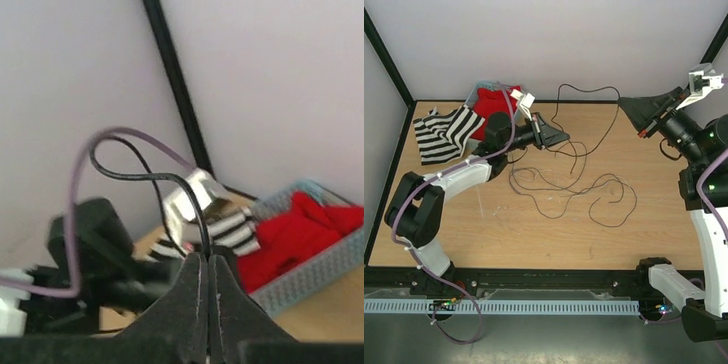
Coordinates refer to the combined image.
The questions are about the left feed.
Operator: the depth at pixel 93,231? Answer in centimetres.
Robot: 40.6 cm.
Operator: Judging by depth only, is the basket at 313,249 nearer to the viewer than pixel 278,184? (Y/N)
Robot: Y.
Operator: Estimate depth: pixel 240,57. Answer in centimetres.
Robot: 85.6 cm.
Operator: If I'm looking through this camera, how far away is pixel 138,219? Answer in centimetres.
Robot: 107.9 cm.
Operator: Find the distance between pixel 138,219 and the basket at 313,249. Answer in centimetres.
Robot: 48.1 cm.
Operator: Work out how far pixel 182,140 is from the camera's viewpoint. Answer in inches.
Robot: 43.8 in.
